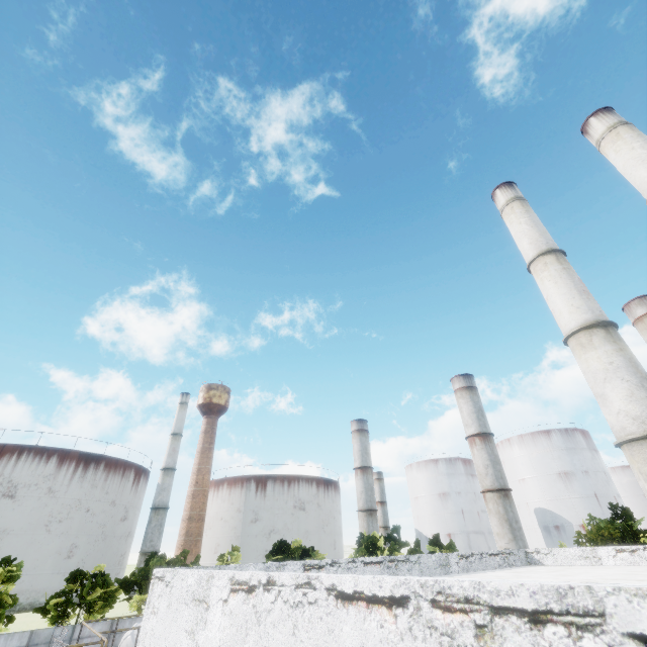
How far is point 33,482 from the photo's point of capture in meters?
73.4

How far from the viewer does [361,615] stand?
3.01 metres

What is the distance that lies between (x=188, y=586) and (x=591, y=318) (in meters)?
22.8

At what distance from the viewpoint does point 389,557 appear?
11.5m

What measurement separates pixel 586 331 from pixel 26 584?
341 feet

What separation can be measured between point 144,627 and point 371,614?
273 inches

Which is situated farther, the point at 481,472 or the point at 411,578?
the point at 481,472

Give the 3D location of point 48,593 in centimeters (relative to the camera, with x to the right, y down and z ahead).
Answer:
(-5791, 5684, 6800)

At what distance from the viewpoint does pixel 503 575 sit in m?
11.6

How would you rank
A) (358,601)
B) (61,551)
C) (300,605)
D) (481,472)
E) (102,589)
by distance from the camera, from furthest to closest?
(61,551), (481,472), (102,589), (300,605), (358,601)

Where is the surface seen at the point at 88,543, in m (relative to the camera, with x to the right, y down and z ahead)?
(-55.90, 52.29, 76.94)

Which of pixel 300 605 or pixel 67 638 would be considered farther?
pixel 67 638

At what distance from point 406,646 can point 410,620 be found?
0.18 metres

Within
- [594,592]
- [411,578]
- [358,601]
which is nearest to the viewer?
[594,592]

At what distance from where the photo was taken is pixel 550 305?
21.2 metres

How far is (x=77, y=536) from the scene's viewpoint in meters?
75.1

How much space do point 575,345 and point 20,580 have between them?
103m

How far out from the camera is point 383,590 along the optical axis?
2.92m

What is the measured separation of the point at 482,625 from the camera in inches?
88.9

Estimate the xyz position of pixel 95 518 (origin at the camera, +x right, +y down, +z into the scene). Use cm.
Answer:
(-5615, 4794, 7969)

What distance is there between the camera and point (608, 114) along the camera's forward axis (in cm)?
2225

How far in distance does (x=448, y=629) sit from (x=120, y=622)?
1624 inches

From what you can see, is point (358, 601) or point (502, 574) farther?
point (502, 574)
